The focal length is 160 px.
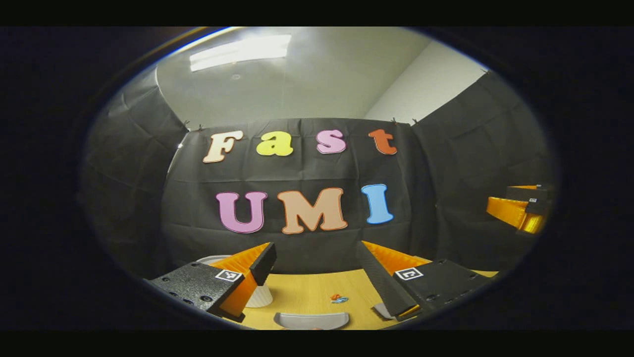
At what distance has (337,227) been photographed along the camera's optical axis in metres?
0.609

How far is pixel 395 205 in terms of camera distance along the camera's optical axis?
656 mm

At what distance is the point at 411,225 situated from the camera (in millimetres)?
641

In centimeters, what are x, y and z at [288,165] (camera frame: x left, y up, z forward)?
(12.2, 7.2, 66.5)

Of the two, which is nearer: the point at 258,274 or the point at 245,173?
the point at 258,274

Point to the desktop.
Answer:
(306,292)

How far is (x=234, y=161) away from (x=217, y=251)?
48.1cm

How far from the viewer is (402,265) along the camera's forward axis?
0.076 meters

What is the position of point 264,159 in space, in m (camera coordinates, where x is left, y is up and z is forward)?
(0.231, 0.104, 0.663)

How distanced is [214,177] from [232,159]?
0.129 metres

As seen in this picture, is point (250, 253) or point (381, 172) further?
point (381, 172)

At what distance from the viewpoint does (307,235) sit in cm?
58.8

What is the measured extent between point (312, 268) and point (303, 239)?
15.7 centimetres

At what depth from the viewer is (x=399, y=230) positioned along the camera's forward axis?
0.623m

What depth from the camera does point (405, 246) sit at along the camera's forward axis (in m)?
0.612

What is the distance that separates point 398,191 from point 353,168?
10.22 inches

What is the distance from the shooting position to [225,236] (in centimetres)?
55.3

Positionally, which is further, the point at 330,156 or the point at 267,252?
the point at 330,156
